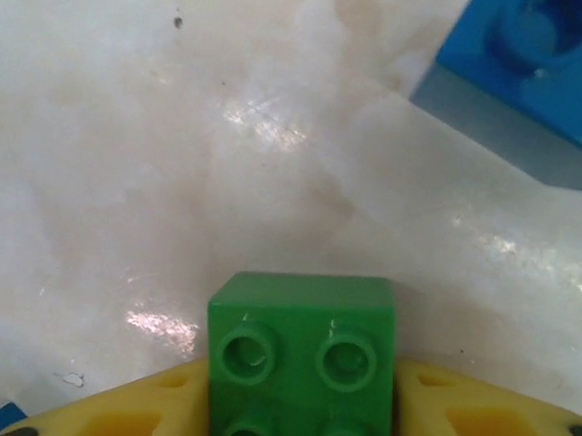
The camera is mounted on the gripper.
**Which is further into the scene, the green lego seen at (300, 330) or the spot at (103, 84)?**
spot at (103, 84)

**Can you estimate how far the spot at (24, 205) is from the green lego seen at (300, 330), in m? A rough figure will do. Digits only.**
0.07

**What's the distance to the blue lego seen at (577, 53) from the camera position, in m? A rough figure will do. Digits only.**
0.04

